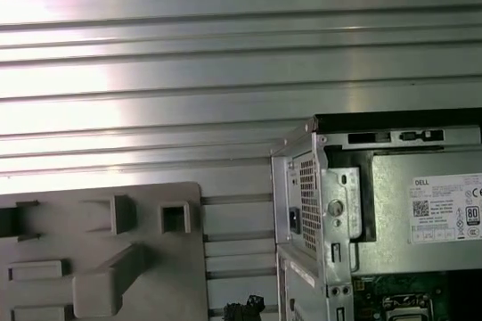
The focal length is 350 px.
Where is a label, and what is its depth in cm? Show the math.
Position in the image: (457, 208)
Opposite edges: (456, 175), (460, 240)
Apparent span = sqrt((460 - 456)^2 + (240 - 175)^2) = 65 px
True span: about 4.2 cm
Distance from the camera = focal length * true span / apparent span = 350 * 4.2 / 65 = 22.6 cm
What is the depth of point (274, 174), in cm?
37.1
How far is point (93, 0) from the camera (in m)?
0.380
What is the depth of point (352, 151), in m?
0.215
